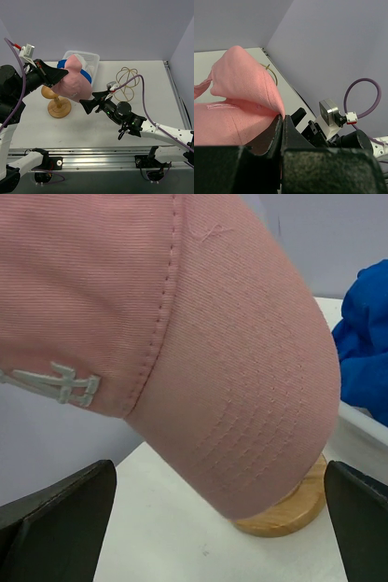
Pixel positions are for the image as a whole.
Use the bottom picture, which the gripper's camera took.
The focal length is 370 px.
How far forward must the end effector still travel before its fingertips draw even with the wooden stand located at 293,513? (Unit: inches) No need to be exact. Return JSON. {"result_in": 5}
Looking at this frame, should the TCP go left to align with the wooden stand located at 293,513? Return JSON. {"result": false}
